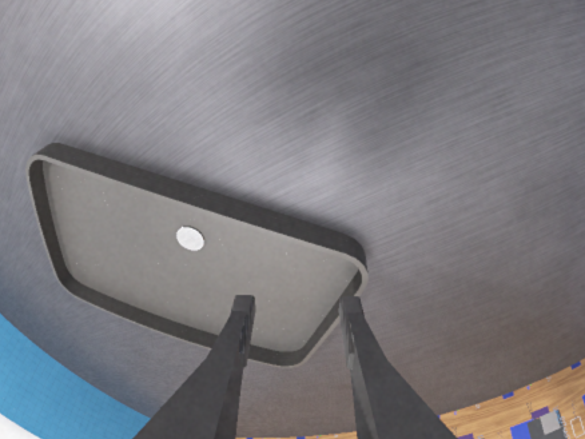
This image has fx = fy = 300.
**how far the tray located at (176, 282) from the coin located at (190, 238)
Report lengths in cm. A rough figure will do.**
about 6 cm

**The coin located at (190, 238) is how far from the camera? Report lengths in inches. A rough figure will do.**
about 9 in

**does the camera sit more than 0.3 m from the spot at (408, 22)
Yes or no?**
no

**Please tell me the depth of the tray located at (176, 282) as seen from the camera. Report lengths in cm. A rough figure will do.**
about 26 cm

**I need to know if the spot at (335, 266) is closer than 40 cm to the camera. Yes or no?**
yes

